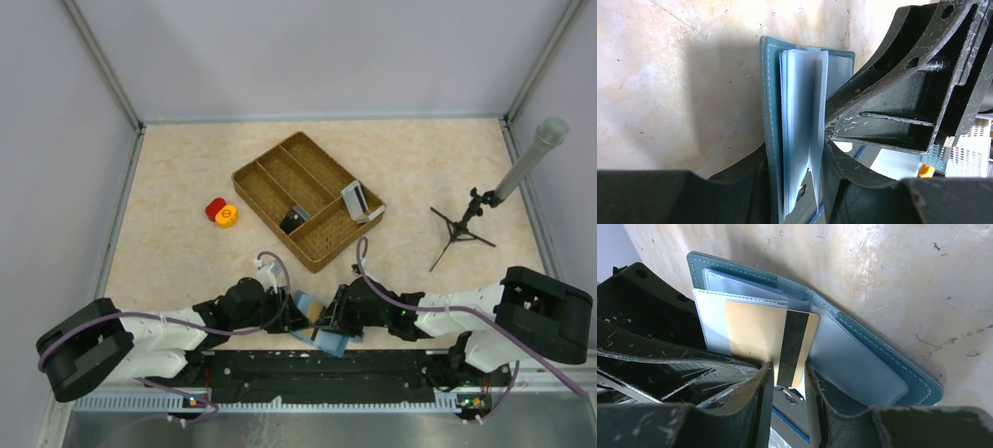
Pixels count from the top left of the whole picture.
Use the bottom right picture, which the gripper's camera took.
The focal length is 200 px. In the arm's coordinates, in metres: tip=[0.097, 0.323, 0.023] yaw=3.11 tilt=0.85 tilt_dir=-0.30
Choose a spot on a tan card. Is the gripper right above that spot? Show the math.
Tan card: at (753, 329)
Spot straight below the gripper: (789, 365)
Gap right in the picture ~ -0.016 m
Gap up in the picture ~ 0.033 m
Picture right, in the arm's axes = (cos(yaw), sin(yaw)) = (cos(3.11), sin(3.11)) = (-1.000, 0.032)
Picture up, in the arm's axes = (-sin(yaw), cos(yaw)) = (-0.032, -1.000)
Move = gap right * picture right + gap up * picture up = -0.016 * (-1.000, 0.032) + 0.033 * (-0.032, -1.000) = (0.015, -0.034) m
New position = tip + move = (0.097, 0.323) + (0.015, -0.034) = (0.112, 0.289) m
Distance to move = sqrt(0.015**2 + (-0.034)**2) = 0.037 m
Lined up (within 0.02 m)? 0.037 >= 0.02, so no
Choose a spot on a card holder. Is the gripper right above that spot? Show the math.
Card holder: at (880, 365)
Spot straight below the gripper: (789, 365)
Gap right in the picture ~ 0.057 m
Gap up in the picture ~ 0.038 m
Picture right, in the arm's axes = (cos(yaw), sin(yaw)) = (cos(3.11), sin(3.11)) = (-1.000, 0.032)
Picture up, in the arm's axes = (-sin(yaw), cos(yaw)) = (-0.032, -1.000)
Move = gap right * picture right + gap up * picture up = 0.057 * (-1.000, 0.032) + 0.038 * (-0.032, -1.000) = (-0.058, -0.036) m
New position = tip + move = (0.097, 0.323) + (-0.058, -0.036) = (0.039, 0.287) m
Distance to move = sqrt((-0.058)**2 + (-0.036)**2) = 0.068 m
Lined up (within 0.02 m)? 0.068 >= 0.02, so no
